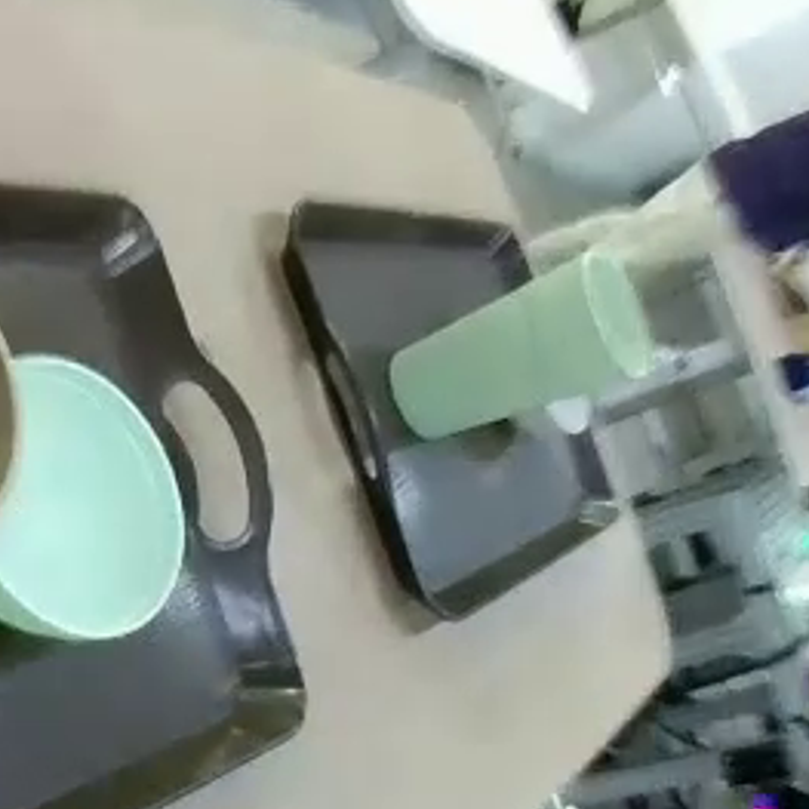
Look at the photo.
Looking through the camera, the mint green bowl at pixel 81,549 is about 44.3 cm away.
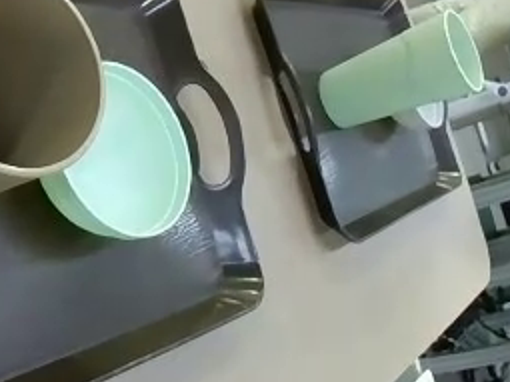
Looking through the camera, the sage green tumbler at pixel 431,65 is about 67.5 cm away.
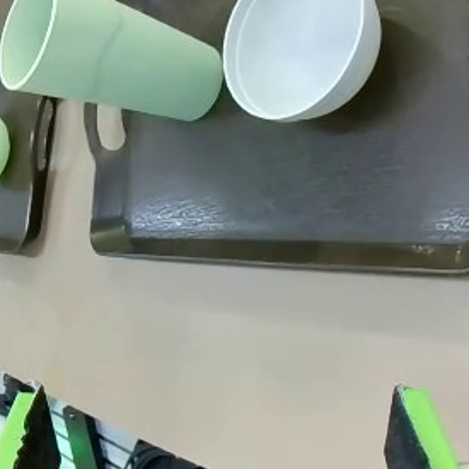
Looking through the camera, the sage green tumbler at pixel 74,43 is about 38.5 cm away.
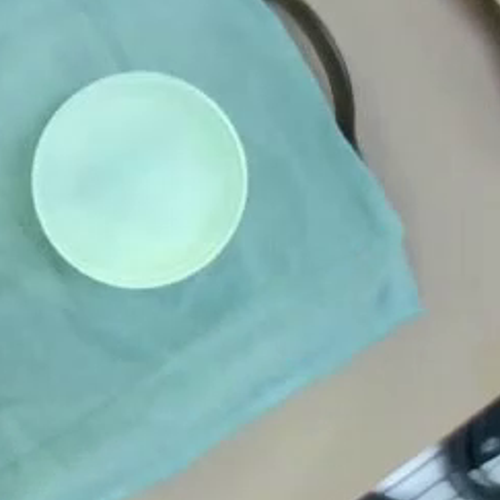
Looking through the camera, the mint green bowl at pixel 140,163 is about 39.3 cm away.
